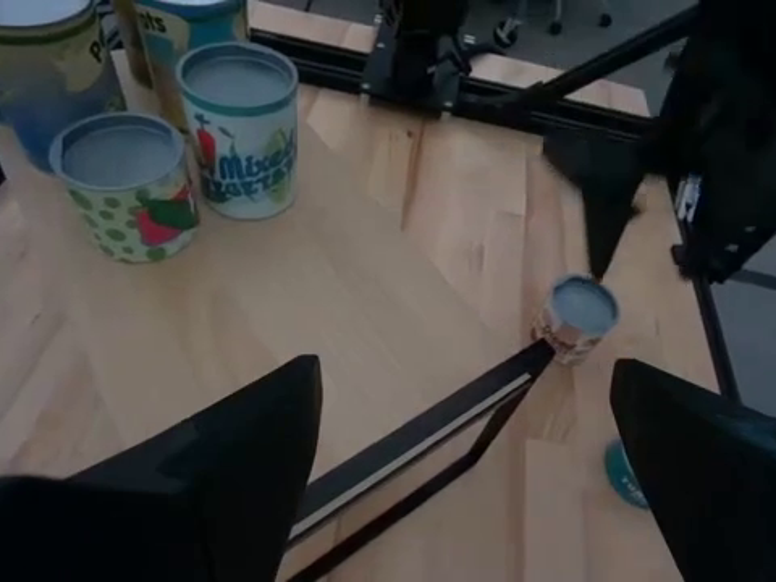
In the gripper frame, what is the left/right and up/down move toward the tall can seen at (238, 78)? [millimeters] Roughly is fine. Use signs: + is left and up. (120, 71)
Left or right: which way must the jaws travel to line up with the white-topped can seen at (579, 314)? right
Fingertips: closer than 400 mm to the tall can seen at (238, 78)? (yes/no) Yes.
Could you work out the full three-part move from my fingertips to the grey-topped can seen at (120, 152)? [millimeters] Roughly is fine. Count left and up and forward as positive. (177, 33, 191)
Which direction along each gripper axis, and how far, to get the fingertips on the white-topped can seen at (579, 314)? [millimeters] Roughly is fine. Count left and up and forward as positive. (-119, -116, 331)
